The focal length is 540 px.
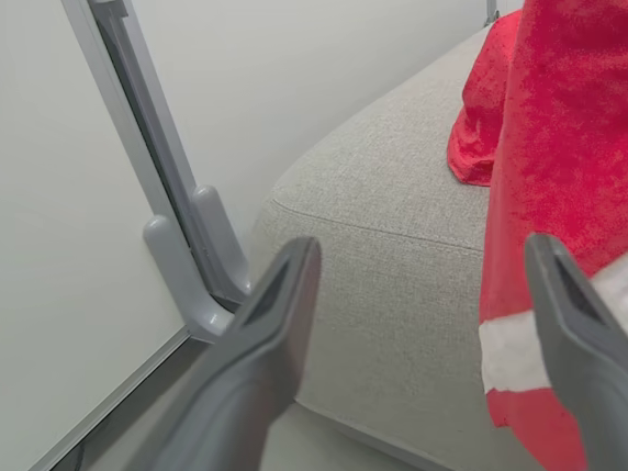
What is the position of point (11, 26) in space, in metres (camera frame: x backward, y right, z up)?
(-0.556, -0.278, 0.196)

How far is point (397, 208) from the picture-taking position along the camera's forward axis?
40.8cm

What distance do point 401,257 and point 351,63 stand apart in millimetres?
662

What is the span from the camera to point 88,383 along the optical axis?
2.269 ft

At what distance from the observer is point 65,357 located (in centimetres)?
66.5

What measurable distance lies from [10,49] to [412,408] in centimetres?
49.5

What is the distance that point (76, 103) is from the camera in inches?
24.29

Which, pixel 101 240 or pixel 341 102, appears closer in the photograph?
pixel 101 240

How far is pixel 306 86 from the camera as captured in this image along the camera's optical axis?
89.0 centimetres

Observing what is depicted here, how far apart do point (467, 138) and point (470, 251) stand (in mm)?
99

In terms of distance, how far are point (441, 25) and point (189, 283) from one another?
2.752 feet

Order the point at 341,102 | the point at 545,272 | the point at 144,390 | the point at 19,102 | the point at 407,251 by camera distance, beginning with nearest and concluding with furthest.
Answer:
the point at 545,272, the point at 407,251, the point at 19,102, the point at 144,390, the point at 341,102

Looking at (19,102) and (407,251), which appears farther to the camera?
(19,102)

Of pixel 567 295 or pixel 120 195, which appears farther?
pixel 120 195

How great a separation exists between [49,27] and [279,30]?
32.7cm

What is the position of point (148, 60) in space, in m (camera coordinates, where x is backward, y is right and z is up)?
(-0.669, -0.187, 0.204)

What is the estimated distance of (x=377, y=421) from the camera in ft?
1.614

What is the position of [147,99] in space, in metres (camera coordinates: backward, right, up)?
(-0.679, -0.190, 0.161)

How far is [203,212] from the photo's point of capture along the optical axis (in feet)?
2.514

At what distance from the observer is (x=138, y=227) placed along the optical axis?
0.706 metres

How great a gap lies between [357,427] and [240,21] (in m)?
0.549

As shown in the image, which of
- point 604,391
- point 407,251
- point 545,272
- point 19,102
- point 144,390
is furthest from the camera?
point 144,390

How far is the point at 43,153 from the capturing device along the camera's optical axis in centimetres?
60.3
